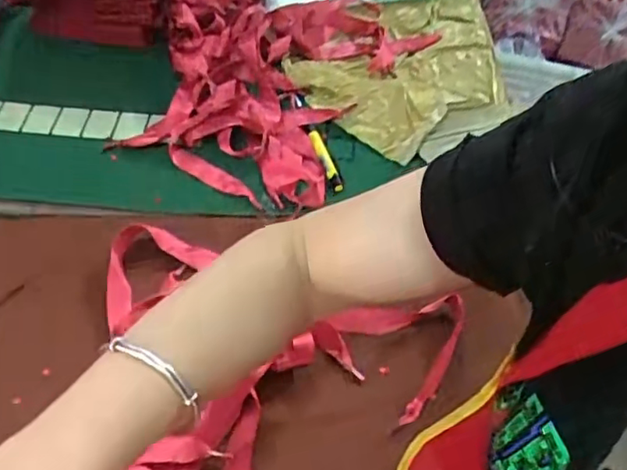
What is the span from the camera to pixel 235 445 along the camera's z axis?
0.443 metres

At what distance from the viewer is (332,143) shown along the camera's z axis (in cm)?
61.8

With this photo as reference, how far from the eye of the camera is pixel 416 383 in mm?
479

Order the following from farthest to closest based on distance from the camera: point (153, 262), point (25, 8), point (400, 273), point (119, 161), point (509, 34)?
point (509, 34) → point (25, 8) → point (119, 161) → point (153, 262) → point (400, 273)

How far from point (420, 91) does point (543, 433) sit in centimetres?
44.3

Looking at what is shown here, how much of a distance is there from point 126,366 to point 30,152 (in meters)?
0.401

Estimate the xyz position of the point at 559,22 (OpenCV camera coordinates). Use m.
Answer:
(0.475, -0.410, 1.160)

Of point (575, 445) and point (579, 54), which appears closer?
point (575, 445)

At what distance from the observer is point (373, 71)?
668 mm

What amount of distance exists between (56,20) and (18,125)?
151 millimetres

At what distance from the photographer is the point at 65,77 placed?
2.592ft

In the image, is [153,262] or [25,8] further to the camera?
[25,8]

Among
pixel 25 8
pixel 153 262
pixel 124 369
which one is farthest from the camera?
pixel 25 8

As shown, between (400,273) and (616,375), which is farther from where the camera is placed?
(400,273)

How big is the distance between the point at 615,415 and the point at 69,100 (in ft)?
2.619

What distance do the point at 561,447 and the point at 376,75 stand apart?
499 millimetres

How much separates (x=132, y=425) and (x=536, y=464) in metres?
0.178

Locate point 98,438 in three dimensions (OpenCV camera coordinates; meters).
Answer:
(-0.095, 0.090, 0.263)

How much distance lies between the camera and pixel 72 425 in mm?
266

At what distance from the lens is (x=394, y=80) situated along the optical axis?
64.9cm

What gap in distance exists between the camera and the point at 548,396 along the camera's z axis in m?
0.249

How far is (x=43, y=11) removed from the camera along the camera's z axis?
68.8cm

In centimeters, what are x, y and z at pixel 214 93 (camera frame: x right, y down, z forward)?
(-10.5, -15.0, 63.7)
